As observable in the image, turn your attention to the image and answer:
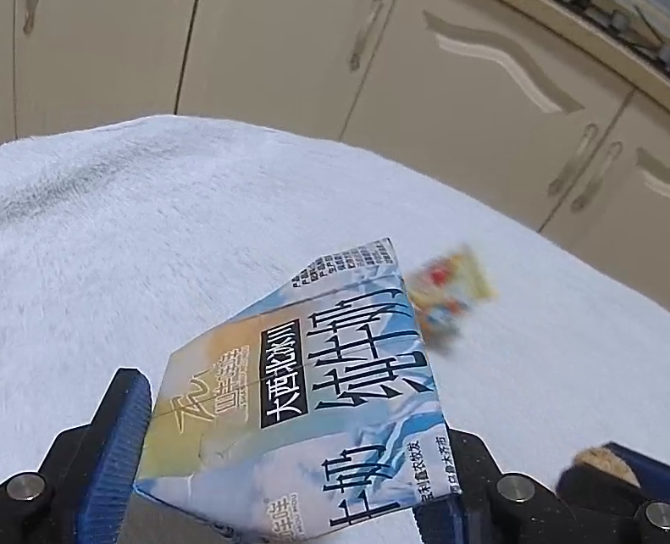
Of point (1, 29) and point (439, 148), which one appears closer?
point (1, 29)

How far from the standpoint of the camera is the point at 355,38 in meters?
0.746

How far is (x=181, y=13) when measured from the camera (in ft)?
2.790

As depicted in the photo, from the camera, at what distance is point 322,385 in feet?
0.327

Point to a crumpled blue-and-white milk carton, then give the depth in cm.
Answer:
(309, 396), 9.9 cm

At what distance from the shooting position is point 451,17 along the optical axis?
661mm

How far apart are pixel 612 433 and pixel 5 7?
30.25 inches

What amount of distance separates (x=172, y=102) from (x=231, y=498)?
1.025 metres

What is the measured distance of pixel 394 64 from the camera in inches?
29.09

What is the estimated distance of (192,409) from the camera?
0.354ft

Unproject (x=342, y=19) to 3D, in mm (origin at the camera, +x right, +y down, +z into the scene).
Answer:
(18, -371, 738)

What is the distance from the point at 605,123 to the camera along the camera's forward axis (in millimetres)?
630

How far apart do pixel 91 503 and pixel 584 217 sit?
0.760 metres

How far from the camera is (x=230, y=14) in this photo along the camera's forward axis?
2.698 ft

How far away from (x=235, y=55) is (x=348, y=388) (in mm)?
875

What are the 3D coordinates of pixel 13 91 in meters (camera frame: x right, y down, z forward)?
(-0.455, -0.259, 0.646)

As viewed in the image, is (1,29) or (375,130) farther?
(375,130)

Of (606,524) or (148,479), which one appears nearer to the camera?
(606,524)
